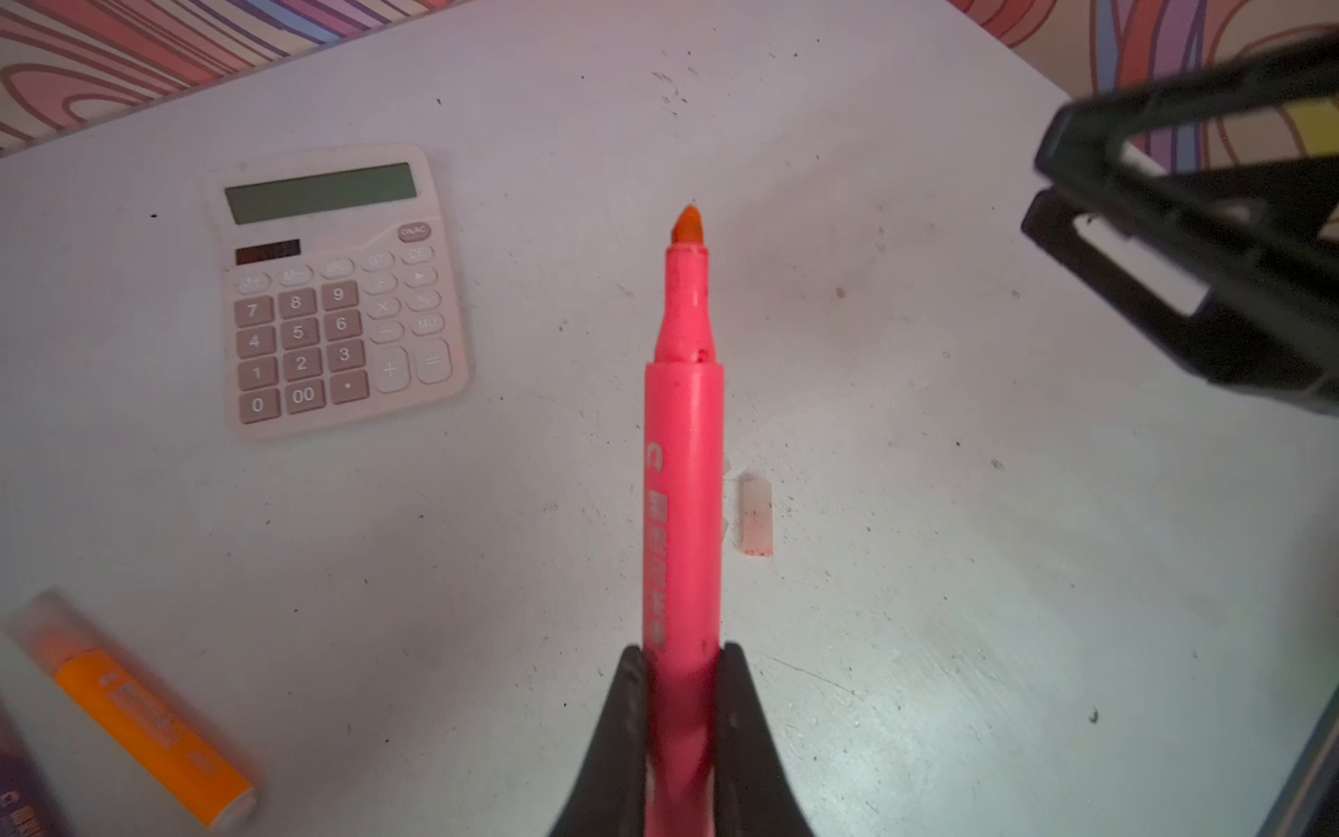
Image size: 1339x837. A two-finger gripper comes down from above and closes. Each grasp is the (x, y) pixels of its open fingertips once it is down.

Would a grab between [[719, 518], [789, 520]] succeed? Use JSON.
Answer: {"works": true}

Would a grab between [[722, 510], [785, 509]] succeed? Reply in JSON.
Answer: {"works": true}

